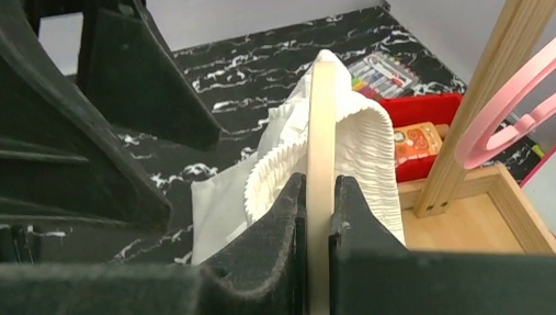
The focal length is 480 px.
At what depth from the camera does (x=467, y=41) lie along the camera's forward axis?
81.7 cm

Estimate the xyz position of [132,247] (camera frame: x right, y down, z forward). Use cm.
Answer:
(-16.5, 10.3, 58.6)

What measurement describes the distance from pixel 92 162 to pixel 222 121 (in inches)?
22.04

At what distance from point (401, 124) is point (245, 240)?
0.633 meters

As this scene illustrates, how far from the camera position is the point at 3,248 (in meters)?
0.551

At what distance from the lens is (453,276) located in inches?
1.28

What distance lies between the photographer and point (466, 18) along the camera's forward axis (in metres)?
0.802

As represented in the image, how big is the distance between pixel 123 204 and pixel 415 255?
0.494 ft

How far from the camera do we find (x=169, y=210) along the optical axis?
17.4 cm

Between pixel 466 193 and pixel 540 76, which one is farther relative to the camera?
pixel 466 193

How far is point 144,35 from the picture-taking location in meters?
0.241

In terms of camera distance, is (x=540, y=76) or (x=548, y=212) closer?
(x=540, y=76)

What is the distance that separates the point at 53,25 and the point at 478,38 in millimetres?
686

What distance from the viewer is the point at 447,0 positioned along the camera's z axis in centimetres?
82.6

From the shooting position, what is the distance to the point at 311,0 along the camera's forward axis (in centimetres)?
91.0

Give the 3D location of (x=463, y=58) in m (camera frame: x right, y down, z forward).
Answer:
(0.345, -0.184, 0.839)

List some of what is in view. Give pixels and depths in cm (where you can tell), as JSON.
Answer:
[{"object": "waistband", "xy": [366, 152], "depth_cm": 18.4}, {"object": "hanger", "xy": [322, 124]}]

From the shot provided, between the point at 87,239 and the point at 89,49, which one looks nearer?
the point at 89,49
